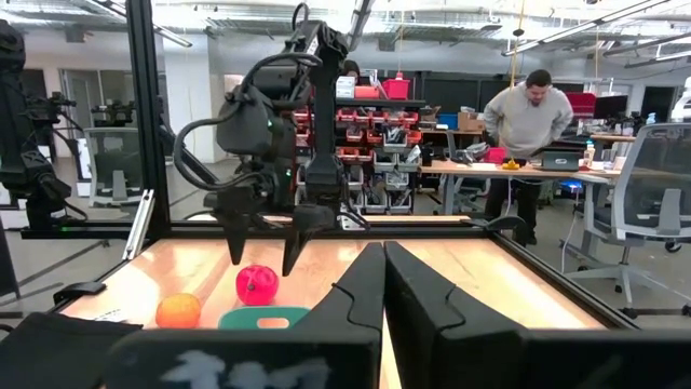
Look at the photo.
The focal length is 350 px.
In this wrist camera shot, should the round orange toy fruit at pixel (x=178, y=311) be moved to the right or to the left to line up with the gripper?

Right

Relative to the gripper, is the red fruit at pixel (x=257, y=279) on the left side? Yes or no?

Yes

